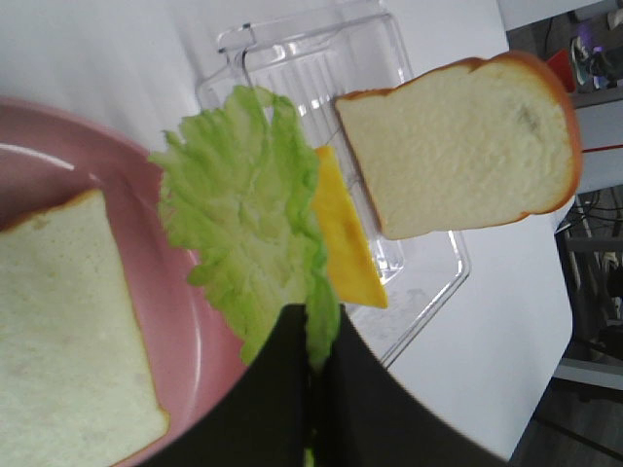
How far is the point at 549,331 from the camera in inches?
22.00

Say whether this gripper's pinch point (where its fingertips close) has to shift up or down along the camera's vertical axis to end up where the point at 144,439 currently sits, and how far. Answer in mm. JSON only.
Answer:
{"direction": "down", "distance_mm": 59}

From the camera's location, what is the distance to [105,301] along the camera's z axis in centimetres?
18.8

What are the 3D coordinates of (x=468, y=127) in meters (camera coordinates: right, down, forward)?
(0.090, -0.048, 0.274)

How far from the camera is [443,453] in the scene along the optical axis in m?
0.06

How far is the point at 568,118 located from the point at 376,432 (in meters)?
0.23

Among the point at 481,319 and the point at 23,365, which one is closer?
the point at 23,365

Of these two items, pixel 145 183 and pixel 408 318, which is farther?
pixel 408 318

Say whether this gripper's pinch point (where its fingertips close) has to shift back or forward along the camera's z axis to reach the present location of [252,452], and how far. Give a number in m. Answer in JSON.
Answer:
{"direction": "back", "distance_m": 0.060}

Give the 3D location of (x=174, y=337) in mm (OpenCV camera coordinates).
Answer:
(-63, 59, 227)

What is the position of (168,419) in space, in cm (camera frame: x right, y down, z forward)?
(-6.0, 8.9, 20.7)

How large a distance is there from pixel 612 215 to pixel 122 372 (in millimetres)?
2540

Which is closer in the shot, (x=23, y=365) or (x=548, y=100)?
(x=23, y=365)

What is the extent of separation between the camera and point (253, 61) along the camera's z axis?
27.9 centimetres

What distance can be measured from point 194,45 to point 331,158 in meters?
0.11

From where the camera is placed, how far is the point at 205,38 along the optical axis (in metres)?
0.26

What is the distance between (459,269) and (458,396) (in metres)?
0.14

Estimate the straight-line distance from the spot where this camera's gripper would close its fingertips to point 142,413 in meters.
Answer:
0.11

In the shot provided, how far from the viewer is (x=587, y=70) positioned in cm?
261.3

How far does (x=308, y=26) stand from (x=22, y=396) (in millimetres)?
205

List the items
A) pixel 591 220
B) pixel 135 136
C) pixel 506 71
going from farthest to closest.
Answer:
pixel 591 220 → pixel 506 71 → pixel 135 136

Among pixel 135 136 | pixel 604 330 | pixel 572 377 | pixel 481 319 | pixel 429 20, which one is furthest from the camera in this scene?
pixel 604 330

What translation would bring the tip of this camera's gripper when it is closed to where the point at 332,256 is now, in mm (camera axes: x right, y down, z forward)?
(11, -10, 109)

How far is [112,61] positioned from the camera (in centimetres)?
22.5

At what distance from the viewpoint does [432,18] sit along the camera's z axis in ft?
1.38

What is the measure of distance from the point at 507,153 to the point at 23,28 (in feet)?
0.79

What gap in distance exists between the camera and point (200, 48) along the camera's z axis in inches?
10.12
